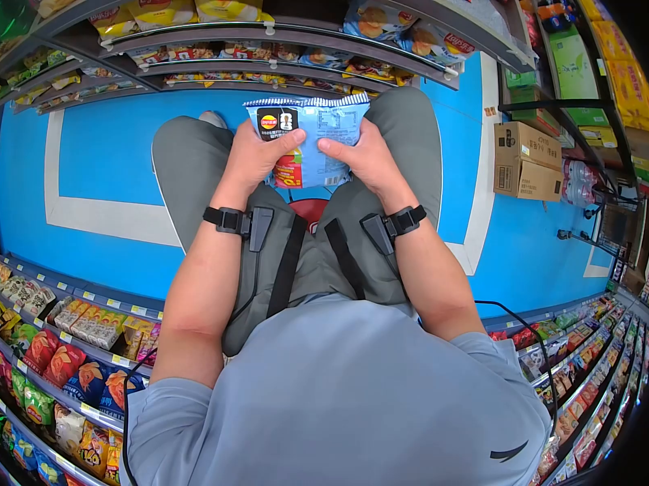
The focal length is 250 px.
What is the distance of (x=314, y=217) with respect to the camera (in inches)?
23.27

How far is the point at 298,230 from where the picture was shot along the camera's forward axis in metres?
0.498

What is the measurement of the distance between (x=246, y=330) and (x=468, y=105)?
1.362 m

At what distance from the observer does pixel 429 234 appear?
1.198 ft

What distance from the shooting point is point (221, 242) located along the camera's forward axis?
331mm

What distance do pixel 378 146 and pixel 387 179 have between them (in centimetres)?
5.0

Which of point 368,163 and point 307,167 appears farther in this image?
point 307,167

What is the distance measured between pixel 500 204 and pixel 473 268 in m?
0.398

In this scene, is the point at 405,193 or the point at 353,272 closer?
the point at 405,193

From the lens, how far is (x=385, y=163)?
13.45 inches

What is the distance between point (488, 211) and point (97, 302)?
209.0 centimetres

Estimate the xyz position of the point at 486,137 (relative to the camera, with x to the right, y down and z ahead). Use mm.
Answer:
(900, -547, 1051)

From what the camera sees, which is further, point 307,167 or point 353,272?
point 353,272

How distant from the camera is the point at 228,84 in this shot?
0.705 metres

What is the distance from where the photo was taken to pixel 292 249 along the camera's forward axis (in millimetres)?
468

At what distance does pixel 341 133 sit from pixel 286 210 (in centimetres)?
23.6

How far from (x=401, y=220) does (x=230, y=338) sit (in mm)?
342

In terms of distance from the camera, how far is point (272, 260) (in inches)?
16.78

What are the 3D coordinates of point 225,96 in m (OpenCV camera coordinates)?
(-0.361, -0.555, 0.770)

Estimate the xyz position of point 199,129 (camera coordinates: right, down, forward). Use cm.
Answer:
(-20.7, -19.2, 35.0)

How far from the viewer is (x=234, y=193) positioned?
12.95 inches
